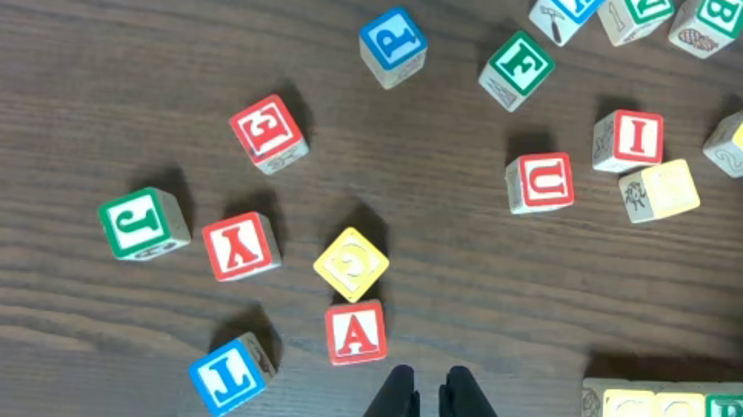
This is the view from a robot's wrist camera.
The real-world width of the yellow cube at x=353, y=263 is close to 3.0 cm.
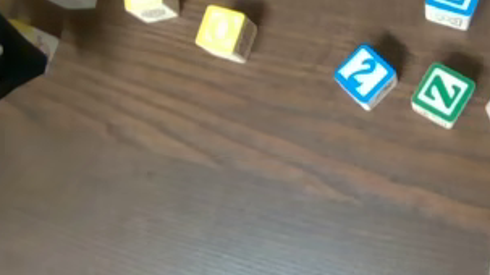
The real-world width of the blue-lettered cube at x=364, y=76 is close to 3.3 cm.
